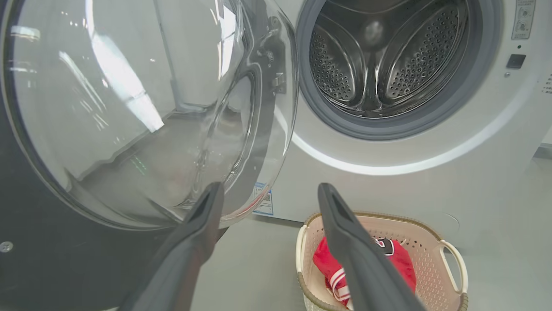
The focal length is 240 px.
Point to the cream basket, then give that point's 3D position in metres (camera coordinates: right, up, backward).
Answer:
[454,290], at (0.297, -0.224, -0.390)

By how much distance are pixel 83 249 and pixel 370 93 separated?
811 millimetres

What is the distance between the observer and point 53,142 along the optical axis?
0.474 feet

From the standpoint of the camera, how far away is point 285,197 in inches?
24.77

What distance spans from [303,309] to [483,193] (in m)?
0.432

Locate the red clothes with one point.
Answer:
(401, 261)

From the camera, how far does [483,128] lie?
16.25 inches

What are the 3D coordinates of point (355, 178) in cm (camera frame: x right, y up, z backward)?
(17.6, -5.1, -52.8)

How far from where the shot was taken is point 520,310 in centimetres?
46.6

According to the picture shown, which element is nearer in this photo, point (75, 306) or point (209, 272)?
point (75, 306)

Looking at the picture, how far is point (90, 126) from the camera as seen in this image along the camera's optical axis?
0.522 ft

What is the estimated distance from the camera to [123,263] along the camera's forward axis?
204mm

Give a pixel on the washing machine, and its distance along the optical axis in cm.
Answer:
(401, 184), 50.5 cm

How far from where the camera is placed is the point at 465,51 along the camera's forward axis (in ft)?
1.242

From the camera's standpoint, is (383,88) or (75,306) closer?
(75,306)

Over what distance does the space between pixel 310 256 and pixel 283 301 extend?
11.2 centimetres

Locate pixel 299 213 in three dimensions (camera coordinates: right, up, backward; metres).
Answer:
(0.065, -0.157, -0.649)

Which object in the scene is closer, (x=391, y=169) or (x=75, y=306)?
(x=75, y=306)

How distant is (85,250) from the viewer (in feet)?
0.599

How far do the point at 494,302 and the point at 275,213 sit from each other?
1.708 feet
